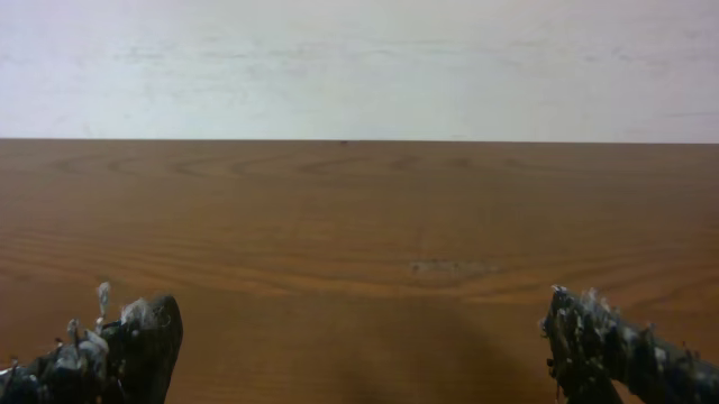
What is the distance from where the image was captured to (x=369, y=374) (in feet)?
0.862

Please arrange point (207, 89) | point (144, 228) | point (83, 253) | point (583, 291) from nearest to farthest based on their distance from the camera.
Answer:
point (583, 291) < point (83, 253) < point (144, 228) < point (207, 89)

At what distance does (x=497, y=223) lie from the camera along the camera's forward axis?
40.8cm

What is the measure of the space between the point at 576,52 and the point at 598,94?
77mm

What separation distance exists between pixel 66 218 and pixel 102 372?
49.1cm

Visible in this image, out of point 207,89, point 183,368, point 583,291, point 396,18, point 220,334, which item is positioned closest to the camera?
point 183,368

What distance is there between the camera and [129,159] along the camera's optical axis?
1.881 feet

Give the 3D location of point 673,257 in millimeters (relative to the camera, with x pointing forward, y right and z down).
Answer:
(352, 310, 56)

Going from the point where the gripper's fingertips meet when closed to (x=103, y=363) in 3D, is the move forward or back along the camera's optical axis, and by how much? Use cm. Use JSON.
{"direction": "back", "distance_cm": 2.8}

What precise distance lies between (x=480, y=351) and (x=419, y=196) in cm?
21.8

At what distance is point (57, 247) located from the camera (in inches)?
15.67

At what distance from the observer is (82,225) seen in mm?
431

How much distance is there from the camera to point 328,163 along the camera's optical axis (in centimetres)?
53.7

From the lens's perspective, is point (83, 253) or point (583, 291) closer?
point (583, 291)

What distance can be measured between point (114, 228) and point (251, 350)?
10.31 inches

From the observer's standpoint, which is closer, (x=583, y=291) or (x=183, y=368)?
(x=183, y=368)

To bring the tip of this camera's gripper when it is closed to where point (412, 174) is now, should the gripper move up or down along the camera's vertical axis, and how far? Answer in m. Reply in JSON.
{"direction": "up", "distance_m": 0.070}

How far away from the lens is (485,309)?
30.8cm

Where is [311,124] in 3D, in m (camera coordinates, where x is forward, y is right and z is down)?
(0.589, -0.072, -0.124)

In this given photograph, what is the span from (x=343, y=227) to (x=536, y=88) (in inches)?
14.23

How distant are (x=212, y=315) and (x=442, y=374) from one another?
0.194 meters

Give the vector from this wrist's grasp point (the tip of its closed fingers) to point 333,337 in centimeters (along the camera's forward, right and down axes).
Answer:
(19.5, -1.8, 7.4)

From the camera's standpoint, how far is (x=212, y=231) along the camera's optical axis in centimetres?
41.2

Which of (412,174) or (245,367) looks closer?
(245,367)

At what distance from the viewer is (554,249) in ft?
1.212

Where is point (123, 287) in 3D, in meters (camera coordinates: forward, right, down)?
(0.343, -0.221, 0.083)

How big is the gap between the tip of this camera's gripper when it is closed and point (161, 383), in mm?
48
